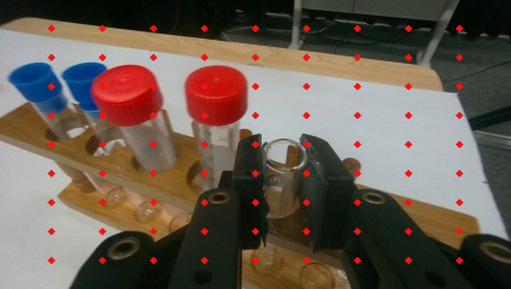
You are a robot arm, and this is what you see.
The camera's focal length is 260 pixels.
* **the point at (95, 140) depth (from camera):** 13.8cm
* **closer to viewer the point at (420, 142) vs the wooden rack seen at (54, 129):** the wooden rack seen at (54, 129)
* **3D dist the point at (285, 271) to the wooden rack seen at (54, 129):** 14.5cm
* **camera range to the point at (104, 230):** 19.1cm
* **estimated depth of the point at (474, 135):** 107.3cm
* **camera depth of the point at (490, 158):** 102.2cm
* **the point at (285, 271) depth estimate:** 15.2cm
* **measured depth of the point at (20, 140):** 13.6cm
